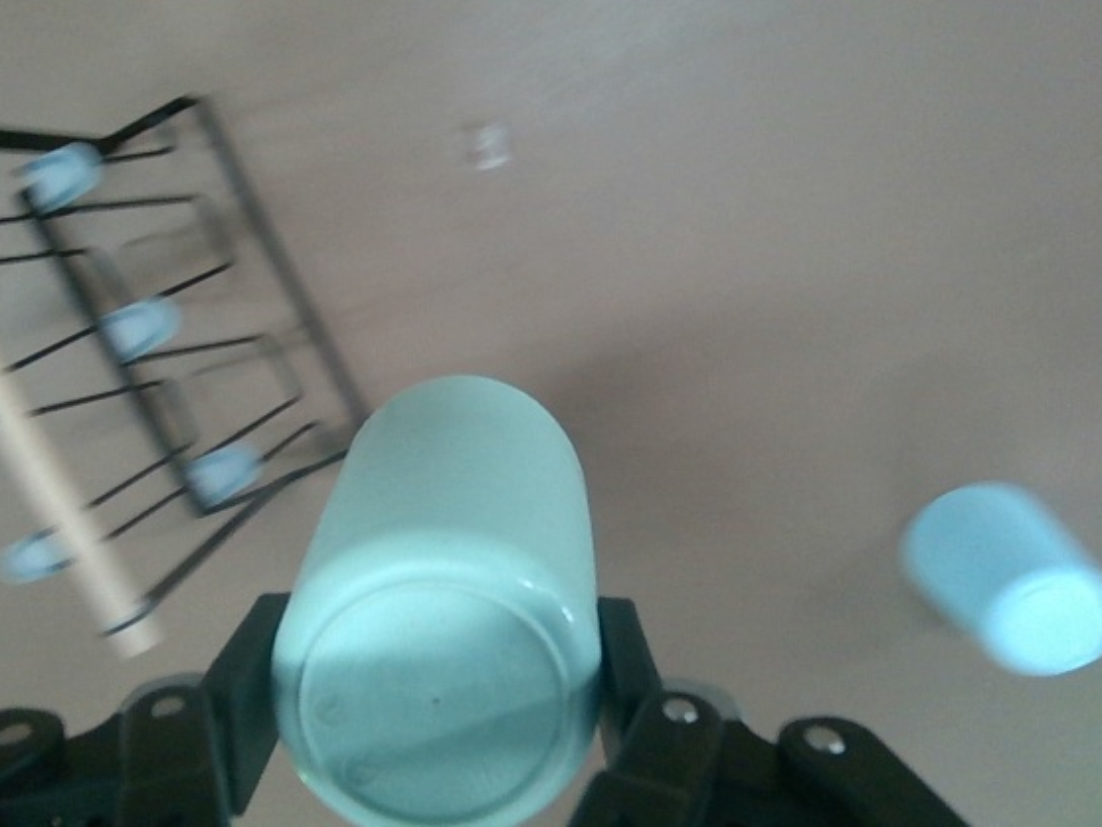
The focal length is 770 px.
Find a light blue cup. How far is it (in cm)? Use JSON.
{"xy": [1013, 578], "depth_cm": 35.5}
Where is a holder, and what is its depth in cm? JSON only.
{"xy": [123, 353], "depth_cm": 32.6}
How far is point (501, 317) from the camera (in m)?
0.442
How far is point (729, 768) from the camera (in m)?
0.107
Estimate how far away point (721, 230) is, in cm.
41.6
